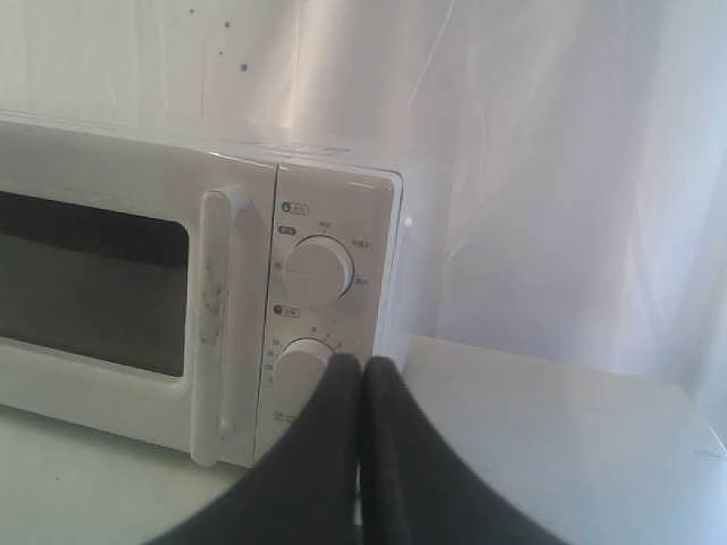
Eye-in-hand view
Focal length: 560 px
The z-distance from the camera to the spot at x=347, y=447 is 0.082 m.
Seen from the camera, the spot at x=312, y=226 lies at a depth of 0.343 m.
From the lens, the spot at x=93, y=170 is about 0.369 m away.
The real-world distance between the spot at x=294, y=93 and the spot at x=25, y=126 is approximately 0.361 m.
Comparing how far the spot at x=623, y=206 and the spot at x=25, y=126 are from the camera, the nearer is the spot at x=25, y=126.
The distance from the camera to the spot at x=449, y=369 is 0.607 m.
